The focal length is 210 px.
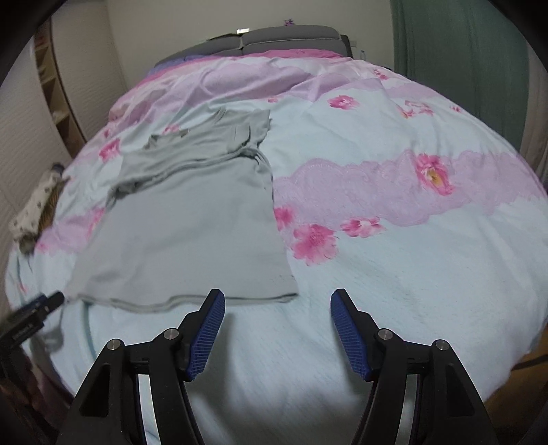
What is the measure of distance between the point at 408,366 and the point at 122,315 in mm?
227

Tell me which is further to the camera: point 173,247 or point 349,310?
point 173,247

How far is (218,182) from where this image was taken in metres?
0.268

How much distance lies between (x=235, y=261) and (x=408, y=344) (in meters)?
0.155

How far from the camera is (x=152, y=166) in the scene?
0.324 meters

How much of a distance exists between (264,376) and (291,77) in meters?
0.564

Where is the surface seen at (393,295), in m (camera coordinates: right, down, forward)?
(0.091, 0.047, 0.143)

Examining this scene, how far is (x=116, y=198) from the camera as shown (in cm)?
30.6

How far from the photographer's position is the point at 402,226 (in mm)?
192

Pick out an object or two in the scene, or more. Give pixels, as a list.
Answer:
- green curtain (462, 51)
- grey headboard (274, 38)

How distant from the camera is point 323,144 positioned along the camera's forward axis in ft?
0.922

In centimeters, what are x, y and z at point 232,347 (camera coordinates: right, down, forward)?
(-3.3, 8.1, 13.6)

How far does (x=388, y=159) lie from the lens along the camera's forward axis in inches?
9.93

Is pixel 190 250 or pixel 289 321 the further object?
pixel 190 250

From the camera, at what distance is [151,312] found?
160 millimetres

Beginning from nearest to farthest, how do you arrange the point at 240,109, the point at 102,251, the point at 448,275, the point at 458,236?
1. the point at 448,275
2. the point at 458,236
3. the point at 102,251
4. the point at 240,109

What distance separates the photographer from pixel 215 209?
240 millimetres

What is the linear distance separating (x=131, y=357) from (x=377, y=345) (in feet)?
0.337
